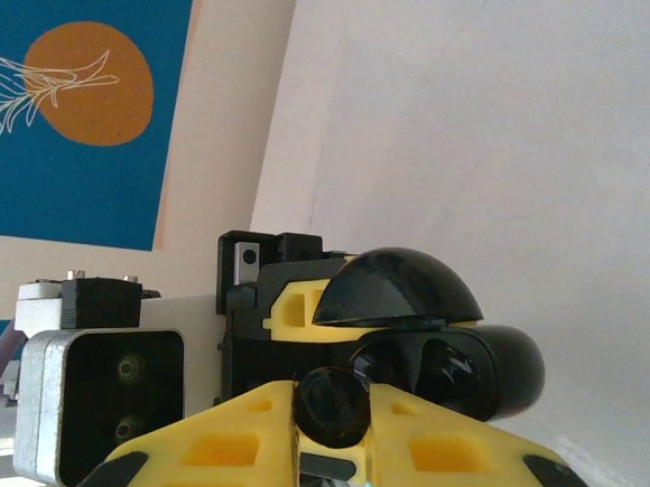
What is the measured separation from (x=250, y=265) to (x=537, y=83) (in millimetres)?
201

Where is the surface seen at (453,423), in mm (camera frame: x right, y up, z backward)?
(21, -30, -72)

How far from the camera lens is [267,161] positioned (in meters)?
0.65

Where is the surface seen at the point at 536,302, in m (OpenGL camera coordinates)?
(0.116, -0.033, -0.240)

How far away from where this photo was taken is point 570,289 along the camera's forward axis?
0.22 meters

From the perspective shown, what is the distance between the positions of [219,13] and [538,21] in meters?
0.53

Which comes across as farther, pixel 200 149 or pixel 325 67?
pixel 200 149

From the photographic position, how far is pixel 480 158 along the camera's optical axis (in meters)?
0.29

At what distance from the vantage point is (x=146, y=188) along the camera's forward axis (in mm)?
660

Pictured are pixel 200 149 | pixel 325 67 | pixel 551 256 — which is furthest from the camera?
pixel 200 149

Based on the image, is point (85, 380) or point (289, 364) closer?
point (85, 380)

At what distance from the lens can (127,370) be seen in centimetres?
12.9

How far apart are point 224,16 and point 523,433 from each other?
661 mm

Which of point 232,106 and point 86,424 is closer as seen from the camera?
point 86,424

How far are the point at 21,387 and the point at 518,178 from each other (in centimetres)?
25.6

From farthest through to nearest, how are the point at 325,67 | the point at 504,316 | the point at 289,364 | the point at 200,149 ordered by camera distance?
the point at 200,149 > the point at 325,67 > the point at 504,316 > the point at 289,364

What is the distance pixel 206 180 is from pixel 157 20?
0.23 m

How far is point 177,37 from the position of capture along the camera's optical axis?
2.078ft

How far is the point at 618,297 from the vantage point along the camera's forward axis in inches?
8.00

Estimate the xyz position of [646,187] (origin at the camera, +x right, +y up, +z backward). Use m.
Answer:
(0.147, 0.026, -0.199)

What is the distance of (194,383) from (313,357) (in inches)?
1.80

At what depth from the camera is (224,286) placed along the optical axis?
17.8 cm

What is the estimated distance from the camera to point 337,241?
439 mm
